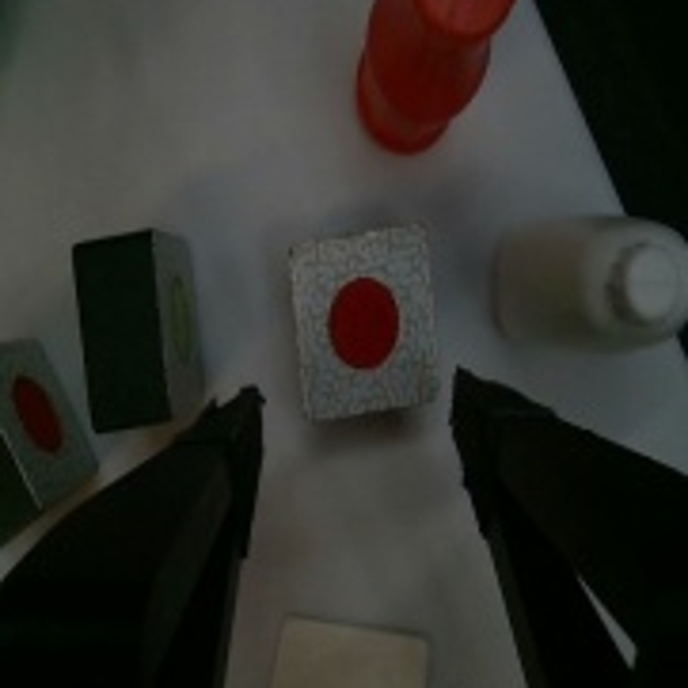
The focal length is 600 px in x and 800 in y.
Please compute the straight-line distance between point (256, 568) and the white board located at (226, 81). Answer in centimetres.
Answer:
12 centimetres
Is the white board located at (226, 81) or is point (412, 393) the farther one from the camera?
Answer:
the white board located at (226, 81)
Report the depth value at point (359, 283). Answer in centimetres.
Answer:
16 centimetres
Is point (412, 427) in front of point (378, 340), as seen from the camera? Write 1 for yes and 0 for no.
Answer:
0
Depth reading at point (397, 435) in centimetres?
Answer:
19 centimetres
